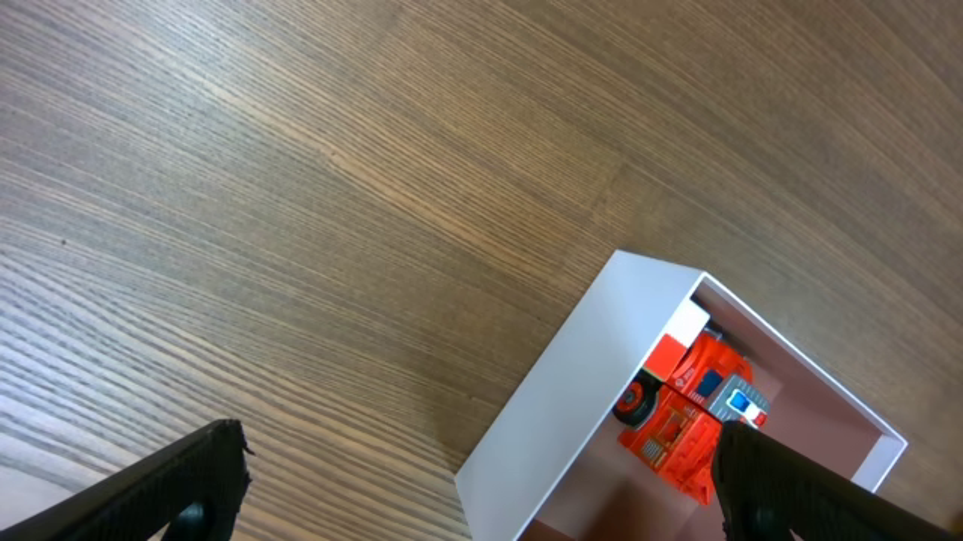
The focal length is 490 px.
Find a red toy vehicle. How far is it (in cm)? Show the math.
Location: (673, 411)
Edge pixels: (652, 467), (733, 350)
Size in pixels = sqrt((733 - 652)**2 + (467 - 350)**2) = 142 px
Physical size ~ 8.9 cm
Depth = focal length * physical size / size in pixels = 490 * 8.9 / 142 = 30.7 cm
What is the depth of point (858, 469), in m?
0.31
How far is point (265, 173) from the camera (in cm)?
27.2
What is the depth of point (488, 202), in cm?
30.3
